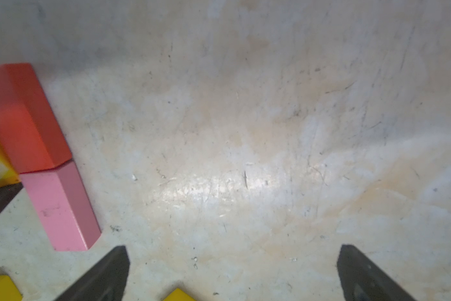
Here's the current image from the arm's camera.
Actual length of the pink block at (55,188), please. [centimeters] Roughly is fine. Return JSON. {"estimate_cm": 6}
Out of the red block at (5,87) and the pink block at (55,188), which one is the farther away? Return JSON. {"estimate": "pink block"}
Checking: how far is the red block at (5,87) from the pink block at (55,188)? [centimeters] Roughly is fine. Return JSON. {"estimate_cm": 6}
